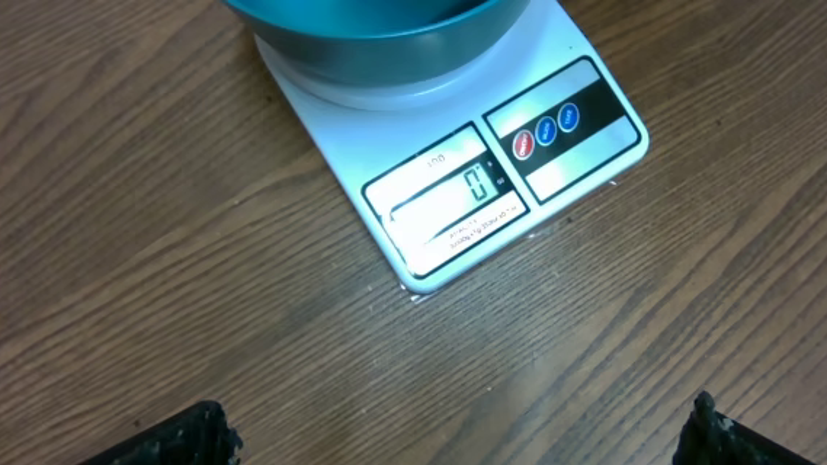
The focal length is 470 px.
**Question:** How much reach is still needed along the approach axis to get level with the scale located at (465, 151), in centimeters?
**Answer:** 16.8 cm ahead.

**Question:** Does the ray from the fingers go within 3 cm of the scale? True or false?
**Answer:** True.

